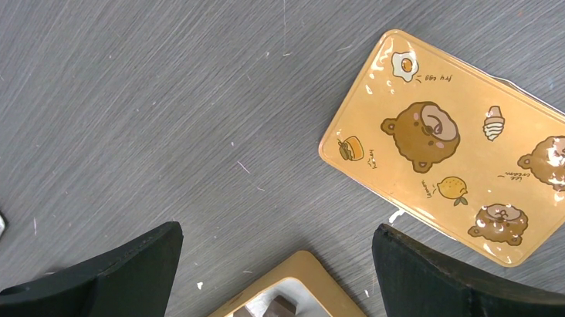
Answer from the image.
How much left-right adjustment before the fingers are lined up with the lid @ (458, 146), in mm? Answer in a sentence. Seen from the wrist camera, the lid @ (458, 146) is offset from the fingertips by 140 mm right.
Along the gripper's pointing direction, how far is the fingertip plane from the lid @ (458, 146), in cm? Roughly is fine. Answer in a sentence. Projected onto the approach axis, the distance from the fingertips to the lid @ (458, 146) comes to 11 cm.
